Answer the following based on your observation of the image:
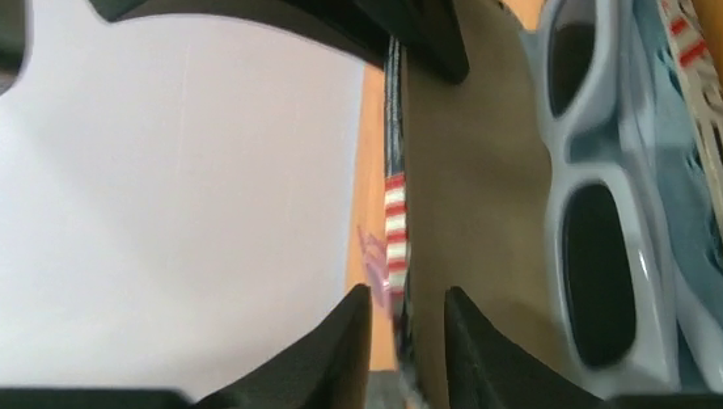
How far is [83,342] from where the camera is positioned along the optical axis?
76.9 cm

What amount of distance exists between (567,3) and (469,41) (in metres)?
0.036

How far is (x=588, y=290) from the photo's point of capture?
0.145 meters

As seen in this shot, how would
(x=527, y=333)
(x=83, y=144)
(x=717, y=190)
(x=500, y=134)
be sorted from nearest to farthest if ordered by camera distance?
1. (x=717, y=190)
2. (x=527, y=333)
3. (x=500, y=134)
4. (x=83, y=144)

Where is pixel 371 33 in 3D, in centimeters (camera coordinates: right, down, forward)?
(0.3, -5.4, 18.0)

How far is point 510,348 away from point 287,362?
38 mm

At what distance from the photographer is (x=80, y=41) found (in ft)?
2.484

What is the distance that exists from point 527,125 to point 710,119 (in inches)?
2.49

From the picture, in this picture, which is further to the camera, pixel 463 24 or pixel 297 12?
pixel 463 24

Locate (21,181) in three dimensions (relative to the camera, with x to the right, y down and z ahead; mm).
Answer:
(-429, -28, 752)

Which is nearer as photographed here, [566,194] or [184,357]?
[566,194]

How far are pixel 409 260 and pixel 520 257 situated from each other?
0.038 meters

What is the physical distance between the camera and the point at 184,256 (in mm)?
784

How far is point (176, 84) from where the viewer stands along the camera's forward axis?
30.52 inches

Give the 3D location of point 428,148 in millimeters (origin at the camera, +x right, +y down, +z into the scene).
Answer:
(20, -17, 169)

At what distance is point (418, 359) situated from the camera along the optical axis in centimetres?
13.9

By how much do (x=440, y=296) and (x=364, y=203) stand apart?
1.767ft

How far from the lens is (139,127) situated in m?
0.770

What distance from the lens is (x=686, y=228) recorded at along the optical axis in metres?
0.128

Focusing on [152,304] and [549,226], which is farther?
[152,304]

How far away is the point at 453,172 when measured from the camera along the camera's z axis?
17.1cm

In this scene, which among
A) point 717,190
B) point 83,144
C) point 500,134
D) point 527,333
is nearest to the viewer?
point 717,190

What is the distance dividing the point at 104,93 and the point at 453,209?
712mm
